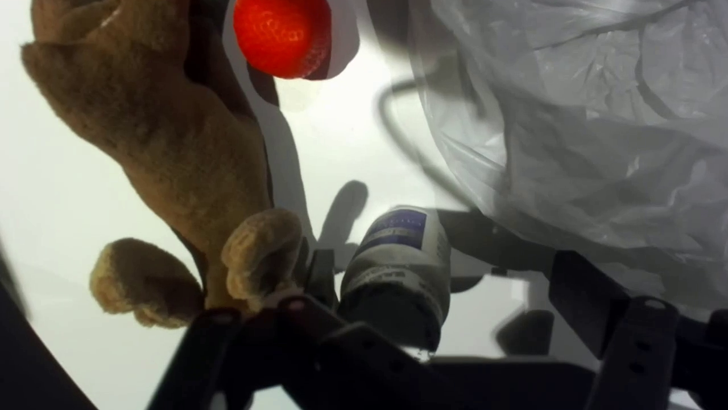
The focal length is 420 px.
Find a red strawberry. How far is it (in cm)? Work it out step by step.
Pixel: (281, 26)
Endpoints: (237, 39), (330, 39)
Apparent size = 330 - 237 = 93 px
Physical size ≈ 4.0 cm
Depth = focal length * physical size / apparent size = 420 * 4.0 / 93 = 18.1 cm
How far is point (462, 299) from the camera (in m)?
0.24
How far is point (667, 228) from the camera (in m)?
0.13
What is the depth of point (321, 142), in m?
0.22
